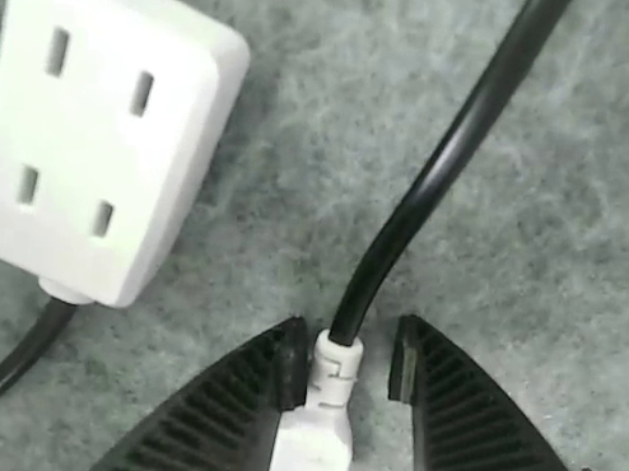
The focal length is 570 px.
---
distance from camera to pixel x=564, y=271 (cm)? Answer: 11.2
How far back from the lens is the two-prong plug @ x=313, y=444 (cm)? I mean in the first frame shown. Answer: 11.9
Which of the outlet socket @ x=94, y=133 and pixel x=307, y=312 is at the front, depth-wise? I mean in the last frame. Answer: outlet socket @ x=94, y=133
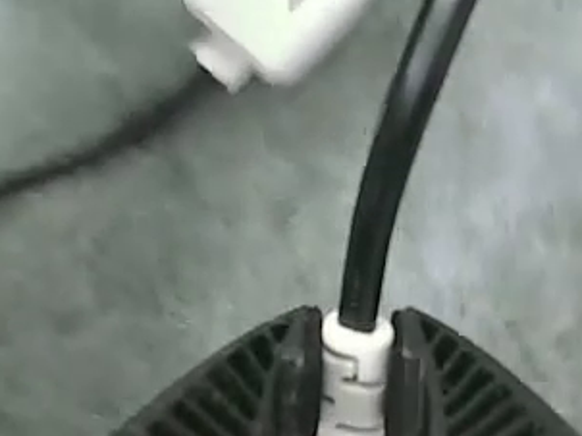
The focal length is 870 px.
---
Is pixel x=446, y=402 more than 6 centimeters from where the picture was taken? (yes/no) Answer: Yes.
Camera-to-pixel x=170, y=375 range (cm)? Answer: 20.9
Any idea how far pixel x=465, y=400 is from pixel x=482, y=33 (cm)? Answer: 10.9
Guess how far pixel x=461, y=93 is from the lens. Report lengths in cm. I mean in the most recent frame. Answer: 19.7
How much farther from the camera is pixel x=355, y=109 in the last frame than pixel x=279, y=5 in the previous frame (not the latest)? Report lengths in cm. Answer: 10.2
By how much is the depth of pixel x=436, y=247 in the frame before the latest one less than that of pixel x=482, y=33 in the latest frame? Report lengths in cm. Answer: 8.3
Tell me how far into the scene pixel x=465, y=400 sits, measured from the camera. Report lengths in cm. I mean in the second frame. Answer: 11.2
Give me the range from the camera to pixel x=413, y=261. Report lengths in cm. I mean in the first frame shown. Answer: 11.3
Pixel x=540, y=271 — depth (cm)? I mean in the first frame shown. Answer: 11.2
